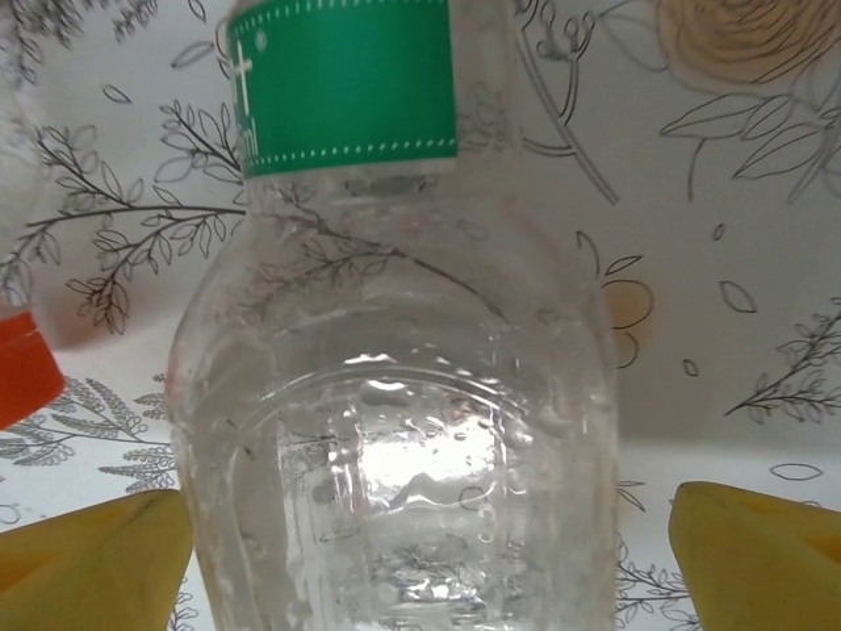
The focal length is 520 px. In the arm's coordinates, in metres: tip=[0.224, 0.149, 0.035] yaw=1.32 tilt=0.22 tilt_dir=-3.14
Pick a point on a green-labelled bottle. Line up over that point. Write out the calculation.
Green-labelled bottle: at (381, 395)
Spot straight below the gripper: (433, 475)
Offset right in the picture ≈ -0.011 m
Offset up in the picture ≈ 0.018 m
Picture right, in the arm's axes = (cos(yaw), sin(yaw)) = (cos(1.32), sin(1.32)) = (0.248, 0.969)
Picture up, in the arm's axes = (-sin(yaw), cos(yaw)) = (-0.969, 0.248)
Move = offset right × picture right + offset up × picture up = -0.011 × (0.248, 0.969) + 0.018 × (-0.969, 0.248) = (-0.020, -0.006) m
Target = tip + move = (0.224, 0.149) + (-0.020, -0.006) = (0.204, 0.143) m
Distance to move = √((-0.020)² + (-0.006)²) = 0.021 m
Already lined up (within 0.02 m)? 0.021 ≥ 0.02, so no
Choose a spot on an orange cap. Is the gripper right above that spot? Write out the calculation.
Orange cap: at (25, 368)
Spot straight below the gripper: (433, 475)
Offset right in the picture ≈ -0.071 m
Offset up in the picture ≈ 0.027 m
Picture right, in the arm's axes = (cos(yaw), sin(yaw)) = (cos(1.32), sin(1.32)) = (0.248, 0.969)
Picture up, in the arm's axes = (-sin(yaw), cos(yaw)) = (-0.969, 0.248)
Move = offset right × picture right + offset up × picture up = -0.071 × (0.248, 0.969) + 0.027 × (-0.969, 0.248) = (-0.044, -0.062) m
Target = tip + move = (0.224, 0.149) + (-0.044, -0.062) = (0.180, 0.087) m
Distance to move = √((-0.044)² + (-0.062)²) = 0.076 m
Lined up (within 0.02 m)? 0.076 ≥ 0.02, so no
